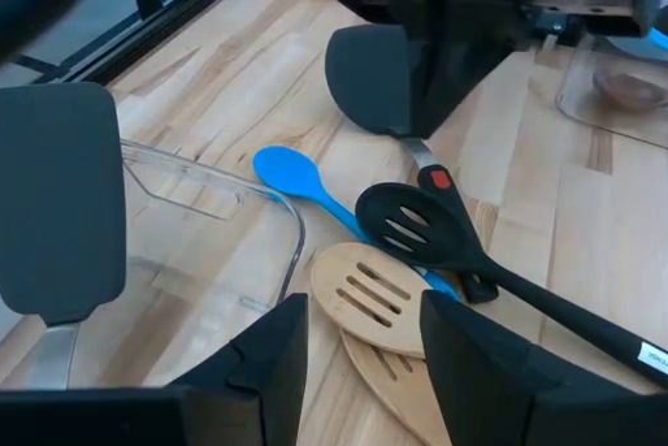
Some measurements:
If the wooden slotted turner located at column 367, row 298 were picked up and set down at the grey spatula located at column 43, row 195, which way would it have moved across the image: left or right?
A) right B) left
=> B) left
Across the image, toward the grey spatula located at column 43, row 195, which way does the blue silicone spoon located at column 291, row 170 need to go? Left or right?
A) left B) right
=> A) left
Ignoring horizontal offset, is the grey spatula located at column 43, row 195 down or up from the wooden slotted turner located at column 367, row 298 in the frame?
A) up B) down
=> A) up
